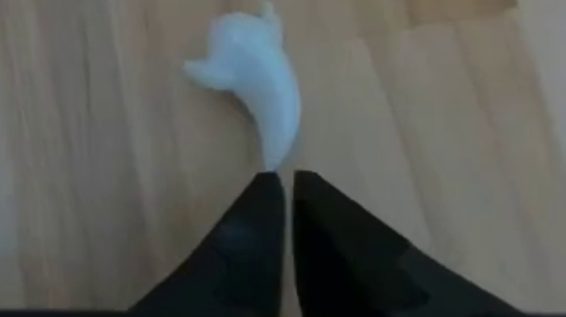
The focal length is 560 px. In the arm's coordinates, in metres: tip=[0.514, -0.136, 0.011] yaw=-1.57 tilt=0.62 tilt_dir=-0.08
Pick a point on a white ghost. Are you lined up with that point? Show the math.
White ghost: pixel (252, 81)
Where the gripper would land if lowered straight down: (280, 196)
Gap right in the picture ~ -0.006 m
Gap up in the picture ~ 0.023 m
Picture right, in the arm's axes = (cos(yaw), sin(yaw)) = (cos(-1.57), sin(-1.57)) = (0.001, -1.000)
Picture up, in the arm's axes = (-sin(yaw), cos(yaw)) = (1.000, 0.001)
Move = gap right * picture right + gap up * picture up = -0.006 * (0.001, -1.000) + 0.023 * (1.000, 0.001) = (0.023, 0.006) m
New position = tip + move = (0.514, -0.136) + (0.023, 0.006) = (0.537, -0.130) m
Length of the move = sqrt(0.023**2 + 0.006**2) = 0.024 m
Lined up (within 0.02 m)? 0.024 >= 0.02, so no
